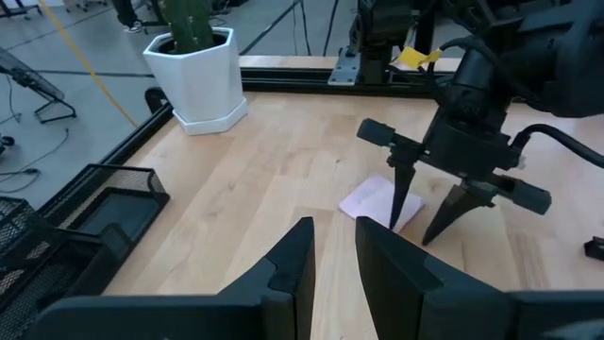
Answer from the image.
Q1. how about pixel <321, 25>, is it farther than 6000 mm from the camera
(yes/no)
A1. No.

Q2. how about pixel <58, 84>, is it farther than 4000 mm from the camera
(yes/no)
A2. No.

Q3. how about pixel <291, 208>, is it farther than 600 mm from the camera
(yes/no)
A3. No.

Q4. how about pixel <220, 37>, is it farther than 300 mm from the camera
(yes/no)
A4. Yes.

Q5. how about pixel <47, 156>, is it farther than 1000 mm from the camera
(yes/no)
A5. Yes.

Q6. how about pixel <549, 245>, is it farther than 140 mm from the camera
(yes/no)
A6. Yes.

